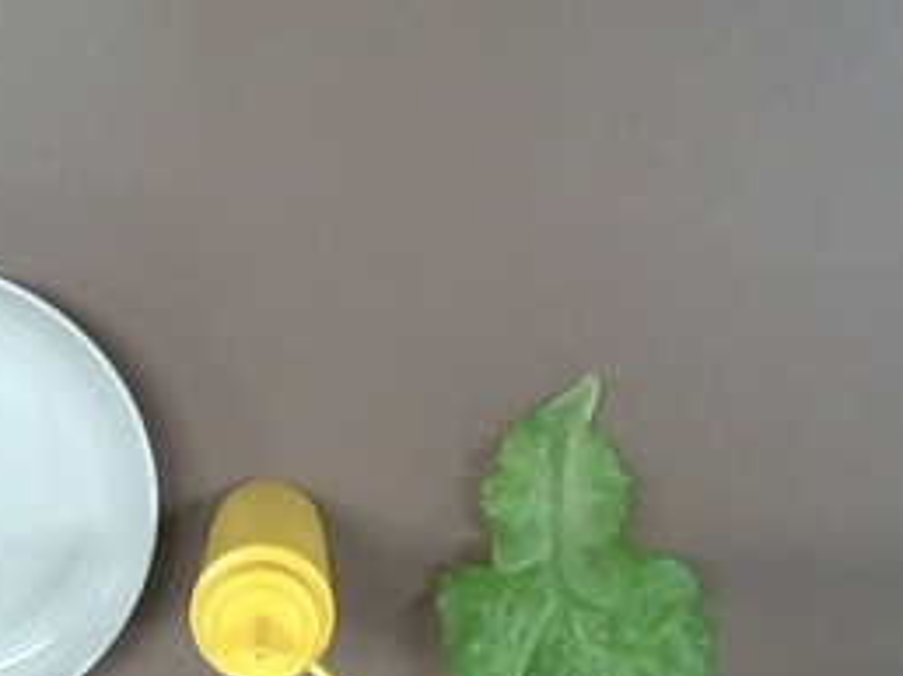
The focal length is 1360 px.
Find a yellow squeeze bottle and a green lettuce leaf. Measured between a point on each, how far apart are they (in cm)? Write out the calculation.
Yellow squeeze bottle: pixel (260, 618), depth ≈ 43.6 cm
Green lettuce leaf: pixel (579, 639), depth ≈ 58.2 cm
Difference across the image ≈ 13.4 cm
Depth difference = 58.2 - 43.6 = 14.6 cm
Total distance = √(difference across the image² + depth difference²) = √(13.4² + 14.6²) = 19.8 cm
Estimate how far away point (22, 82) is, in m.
0.559
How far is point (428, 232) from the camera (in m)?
0.572
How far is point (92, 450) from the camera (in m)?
0.567
